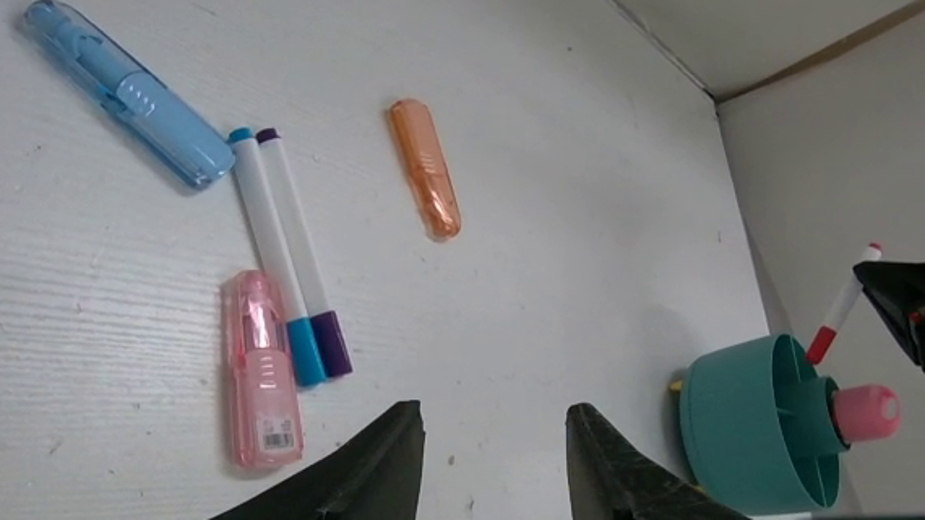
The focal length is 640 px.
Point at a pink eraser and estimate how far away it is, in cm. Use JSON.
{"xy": [262, 371], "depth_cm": 26.3}
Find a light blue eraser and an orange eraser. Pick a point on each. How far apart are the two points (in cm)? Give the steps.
Light blue eraser: at (124, 88), depth ≈ 24.8 cm
Orange eraser: at (424, 189), depth ≈ 37.5 cm
Gap across the image ≈ 10.1 cm
Depth gap = 37.5 − 24.8 = 12.7 cm
Distance = √(gap across the image² + depth gap²) = √(10.1² + 12.7²) = 16.2 cm
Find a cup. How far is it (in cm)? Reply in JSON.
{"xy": [748, 426], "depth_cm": 48.1}
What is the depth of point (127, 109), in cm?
25.0
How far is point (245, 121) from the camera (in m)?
0.30
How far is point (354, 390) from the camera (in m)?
0.31
